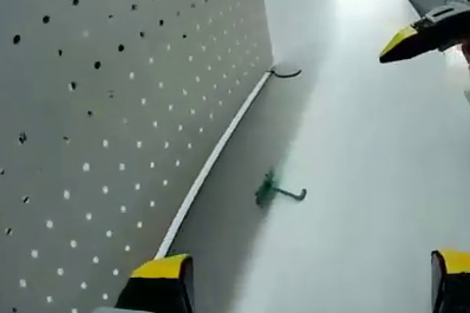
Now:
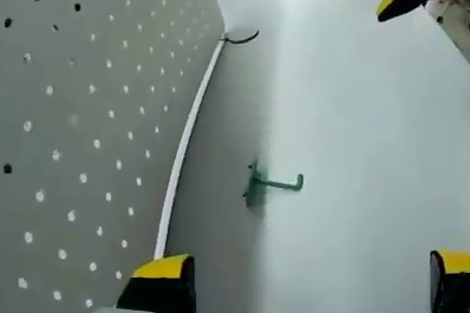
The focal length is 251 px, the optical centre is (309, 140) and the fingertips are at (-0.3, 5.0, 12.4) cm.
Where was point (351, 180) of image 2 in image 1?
[346, 199]
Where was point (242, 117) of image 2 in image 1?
[269, 139]
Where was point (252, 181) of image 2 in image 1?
[265, 185]
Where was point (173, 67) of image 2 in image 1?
[214, 89]
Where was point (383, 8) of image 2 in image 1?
[384, 53]
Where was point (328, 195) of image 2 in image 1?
[328, 207]
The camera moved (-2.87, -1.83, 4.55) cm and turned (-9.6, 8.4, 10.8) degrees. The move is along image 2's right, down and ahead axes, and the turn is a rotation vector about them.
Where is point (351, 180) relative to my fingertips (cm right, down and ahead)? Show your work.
Same point in image 1: (346, 199)
Lens distortion: small
Corrected for the turn = (346, 199) rotated by (9.6, -8.4, -10.8) degrees = (315, 151)
Parallax in x = 315 - 351 = -36 px
Pixels from centre = 315 - 309 = 6 px
Depth = (focal length * move right - pixels from centre * move ahead) / parallax = (251 * (-2.87) - 6 * 4.55) / (-36) = (-720.37 - 27.3) / (-36) = -747.67 / (-36) = 20.8 cm
Right of the camera = (x - centre x) * depth / focal length = (351 - 309) * 20.8 / 251 = 3.5 cm
Down from the camera = (y - centre y) * depth / focal length = (180 - 140) * 20.8 / 251 = 3.3 cm
From the fingertips = (right, down, depth) - fingertips = (3.5, 3.3, 20.8) - (-0.3, 5.0, 12.4) = (3.8, -1.7, 8.4) cm
Between the fingers? no
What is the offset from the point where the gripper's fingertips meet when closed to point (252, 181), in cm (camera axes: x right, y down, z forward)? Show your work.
Same point in image 1: (265, 185)
Lens distortion: small
Corrected for the turn = (265, 185) rotated by (9.6, -8.4, -10.8) degrees = (233, 154)
Parallax in y = 154 - 181 = -27 px
Pixels from centre = 154 - 140 = 14 px
Depth = (focal length * move down - pixels from centre * move ahead) / parallax = (251 * (-1.83) - 14 * 4.55) / (-27) = (-459.33 - 63.7) / (-27) = -523.03 / (-27) = 19.4 cm
Right of the camera ~ -4.6 cm
Down from the camera ~ 3.2 cm
From the fingertips = (right, down, depth) - fingertips = (-4.6, 3.2, 19.4) - (-0.3, 5.0, 12.4) = (-4.3, -1.8, 7.0) cm
Between the fingers? no
